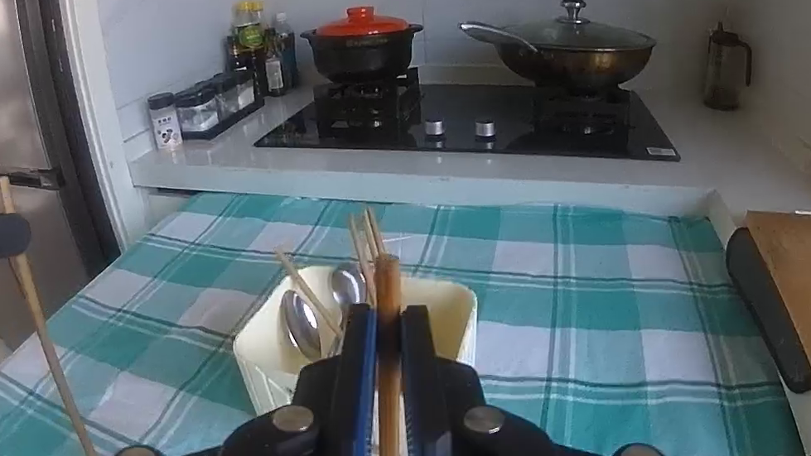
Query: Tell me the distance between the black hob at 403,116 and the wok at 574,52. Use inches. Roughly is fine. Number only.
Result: 14
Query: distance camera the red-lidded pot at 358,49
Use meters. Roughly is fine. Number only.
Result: 0.96
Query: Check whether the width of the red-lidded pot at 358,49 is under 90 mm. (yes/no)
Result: no
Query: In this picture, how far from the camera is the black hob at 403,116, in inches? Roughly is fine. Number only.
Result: 40
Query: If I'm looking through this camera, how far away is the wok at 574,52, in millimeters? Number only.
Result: 790
